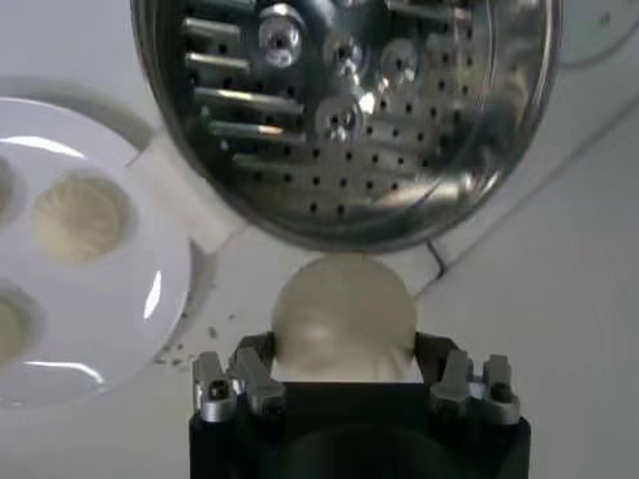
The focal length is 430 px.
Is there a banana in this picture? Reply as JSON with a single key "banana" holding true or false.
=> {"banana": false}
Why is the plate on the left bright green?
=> The plate on the left is actually white, not green.
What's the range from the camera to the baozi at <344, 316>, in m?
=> 0.228 meters
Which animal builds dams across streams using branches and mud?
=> The beaver
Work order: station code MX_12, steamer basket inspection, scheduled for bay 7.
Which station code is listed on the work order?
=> The station code listed is MX_12.
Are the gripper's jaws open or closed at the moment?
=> Open, around a pale round item
